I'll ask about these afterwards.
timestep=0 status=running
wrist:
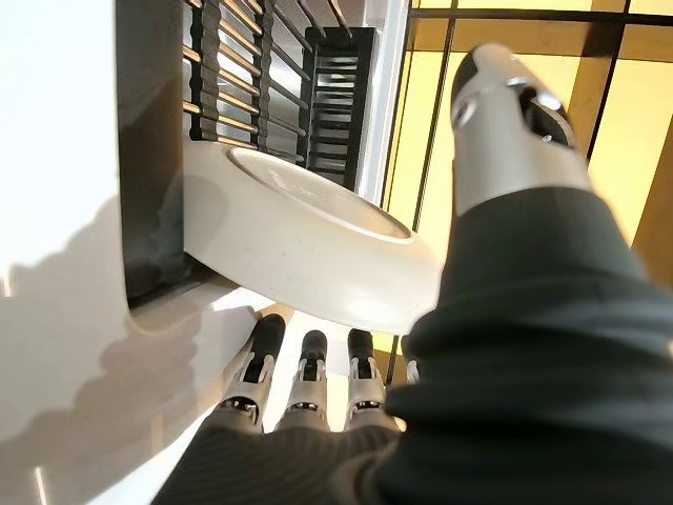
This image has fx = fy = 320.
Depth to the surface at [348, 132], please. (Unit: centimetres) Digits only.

40.6

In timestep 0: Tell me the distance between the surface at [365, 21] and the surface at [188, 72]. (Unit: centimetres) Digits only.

25.6

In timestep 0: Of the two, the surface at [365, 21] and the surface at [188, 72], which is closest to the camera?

surface at [188, 72]

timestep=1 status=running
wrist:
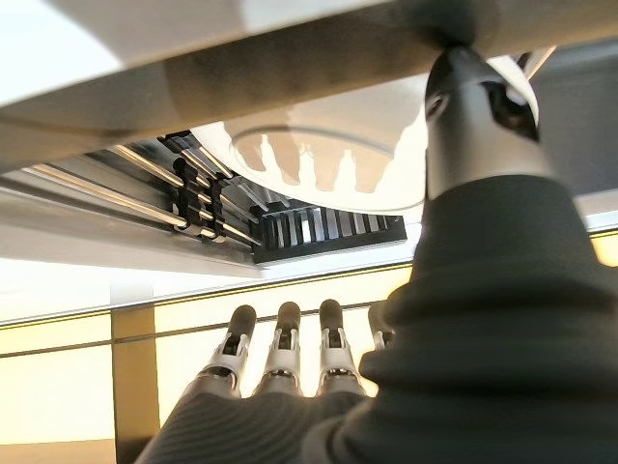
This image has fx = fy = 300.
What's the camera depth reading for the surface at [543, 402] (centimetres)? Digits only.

4.1

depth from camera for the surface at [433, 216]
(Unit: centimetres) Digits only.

6.3

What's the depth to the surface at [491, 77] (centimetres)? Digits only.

6.7

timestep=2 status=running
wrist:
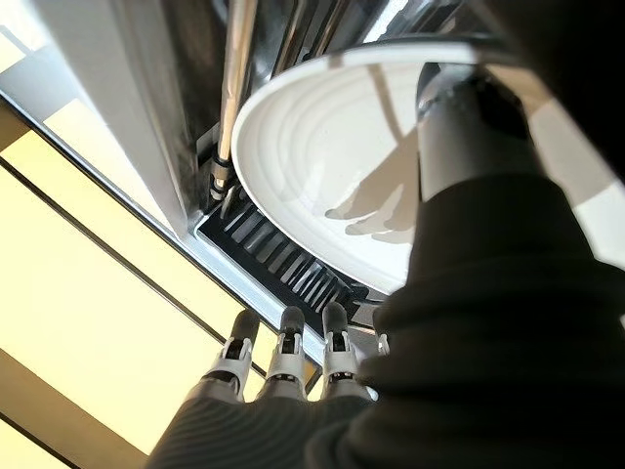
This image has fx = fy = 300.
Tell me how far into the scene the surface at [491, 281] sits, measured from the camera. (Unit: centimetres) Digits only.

4.8

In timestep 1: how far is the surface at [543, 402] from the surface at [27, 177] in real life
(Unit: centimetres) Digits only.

19.4

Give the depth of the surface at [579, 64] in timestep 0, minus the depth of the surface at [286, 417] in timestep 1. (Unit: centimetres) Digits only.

37.2

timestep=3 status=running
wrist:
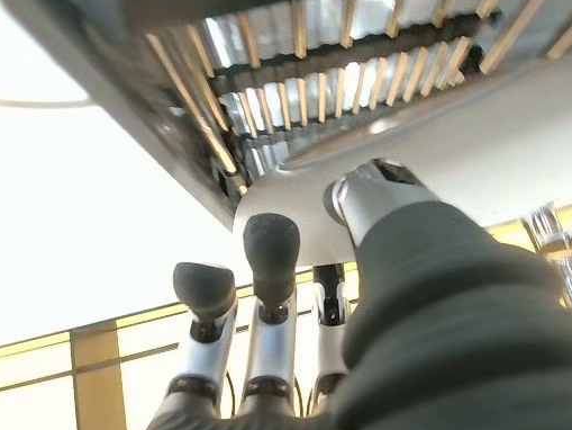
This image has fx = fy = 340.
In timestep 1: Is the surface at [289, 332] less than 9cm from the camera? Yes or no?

no

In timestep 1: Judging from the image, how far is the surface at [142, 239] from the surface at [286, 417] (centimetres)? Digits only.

17.7

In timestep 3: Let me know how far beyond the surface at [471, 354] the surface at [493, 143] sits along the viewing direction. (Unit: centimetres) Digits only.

9.3

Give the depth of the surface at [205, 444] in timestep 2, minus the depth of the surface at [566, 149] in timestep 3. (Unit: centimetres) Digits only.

-7.1

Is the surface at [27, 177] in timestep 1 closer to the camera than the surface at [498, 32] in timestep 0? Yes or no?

yes

